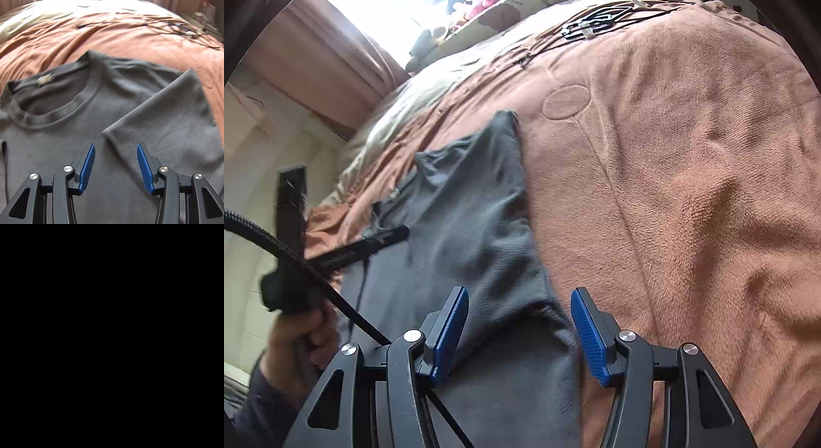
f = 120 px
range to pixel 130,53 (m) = 0.206
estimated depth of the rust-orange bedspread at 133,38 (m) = 0.233
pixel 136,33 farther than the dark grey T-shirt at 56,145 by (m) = 0.117
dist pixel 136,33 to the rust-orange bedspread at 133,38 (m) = 0.037
